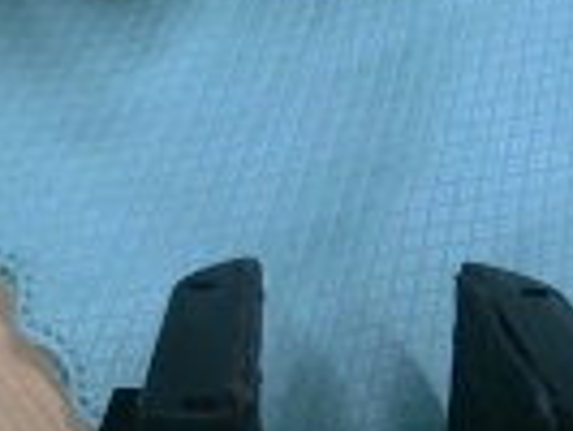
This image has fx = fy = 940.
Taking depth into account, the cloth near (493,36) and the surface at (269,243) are fifty-seven millimetres apart.
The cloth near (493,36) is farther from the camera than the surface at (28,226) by twenty-five millimetres.
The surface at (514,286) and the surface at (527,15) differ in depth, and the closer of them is the surface at (514,286).
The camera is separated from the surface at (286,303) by one hundred six millimetres.
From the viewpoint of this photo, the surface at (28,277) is one hundred seventeen millimetres away.
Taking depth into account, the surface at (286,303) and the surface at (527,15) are seventy-three millimetres apart.
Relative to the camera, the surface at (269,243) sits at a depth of one hundred fourteen millimetres.
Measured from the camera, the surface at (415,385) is one hundred millimetres away.
